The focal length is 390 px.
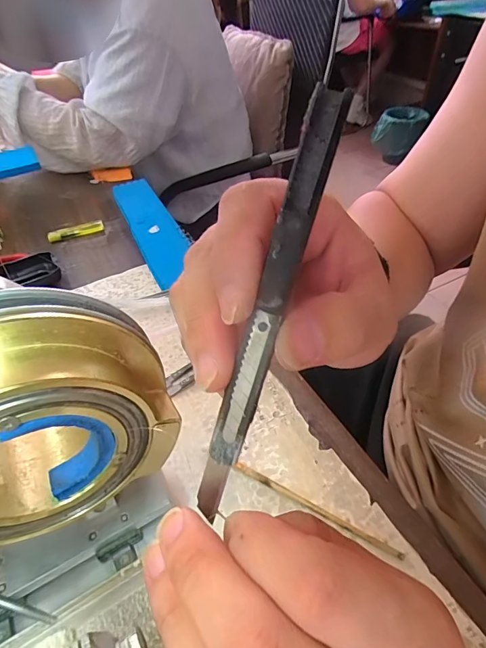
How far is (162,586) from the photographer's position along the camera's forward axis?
0.415ft

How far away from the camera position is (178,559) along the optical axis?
0.388 feet

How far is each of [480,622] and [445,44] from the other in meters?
2.31

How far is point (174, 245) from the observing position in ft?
1.72

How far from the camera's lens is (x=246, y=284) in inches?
4.90

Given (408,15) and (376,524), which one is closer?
(376,524)

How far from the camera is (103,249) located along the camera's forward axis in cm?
53.8

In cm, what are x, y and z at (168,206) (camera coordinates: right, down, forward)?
(-16.5, -26.1, 87.3)

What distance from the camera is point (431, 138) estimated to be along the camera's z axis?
0.32m

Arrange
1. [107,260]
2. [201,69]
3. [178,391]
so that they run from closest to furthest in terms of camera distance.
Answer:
[178,391], [107,260], [201,69]

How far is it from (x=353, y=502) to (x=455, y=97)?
1.034 feet

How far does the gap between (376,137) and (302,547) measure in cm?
236.3

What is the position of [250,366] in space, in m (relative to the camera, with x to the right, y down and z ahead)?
(0.003, 0.014, 0.135)

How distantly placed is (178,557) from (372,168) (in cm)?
234.3

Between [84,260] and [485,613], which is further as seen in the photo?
[84,260]

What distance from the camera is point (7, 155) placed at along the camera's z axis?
573 mm

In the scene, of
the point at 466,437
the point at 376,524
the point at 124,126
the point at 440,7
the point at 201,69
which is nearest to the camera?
the point at 376,524

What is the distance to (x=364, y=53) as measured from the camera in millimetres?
2260

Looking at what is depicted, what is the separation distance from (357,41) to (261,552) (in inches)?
106.10

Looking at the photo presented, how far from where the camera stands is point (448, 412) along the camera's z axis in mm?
318

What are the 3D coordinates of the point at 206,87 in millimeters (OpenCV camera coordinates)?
(-72, -461, 767)

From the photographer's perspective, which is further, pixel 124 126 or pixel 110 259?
pixel 124 126

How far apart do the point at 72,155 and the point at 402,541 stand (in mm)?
707
